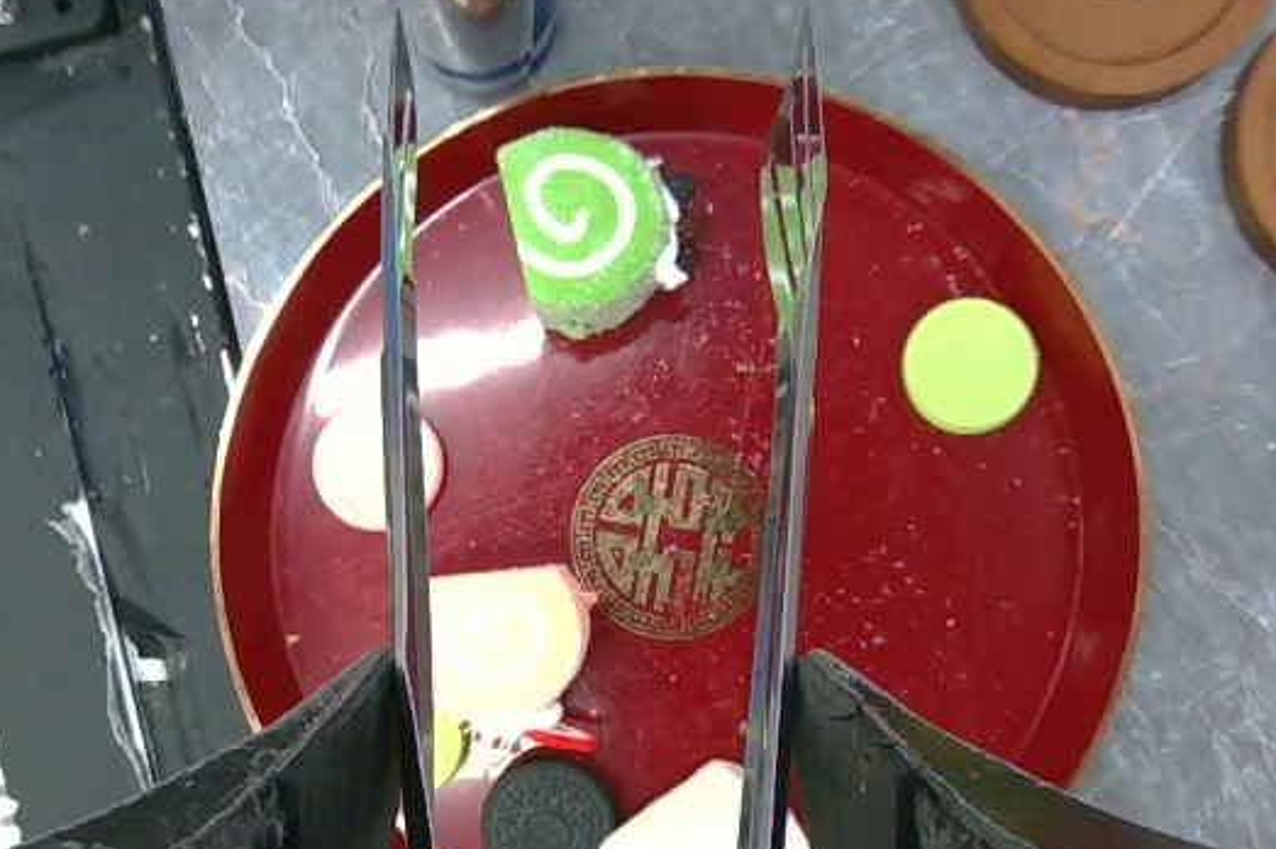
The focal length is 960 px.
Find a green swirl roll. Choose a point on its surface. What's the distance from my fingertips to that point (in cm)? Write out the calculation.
Where the fingertips would meet: at (597, 670), depth ≈ 14.9 cm
Green swirl roll: at (596, 213), depth ≈ 29.5 cm
Ahead = object depth - fingertip depth = 29.5 - 14.9 = 14.6 cm
Right of the fingertips ≈ -0.2 cm
Down from the fingertips ≈ -12.4 cm
Distance = √(ahead² + right² + down²) = √(14.6² + (-0.2)² + (-12.4)²) = 19.2 cm
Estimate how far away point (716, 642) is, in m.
0.329
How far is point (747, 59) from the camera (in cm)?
33.1
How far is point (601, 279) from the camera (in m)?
0.295
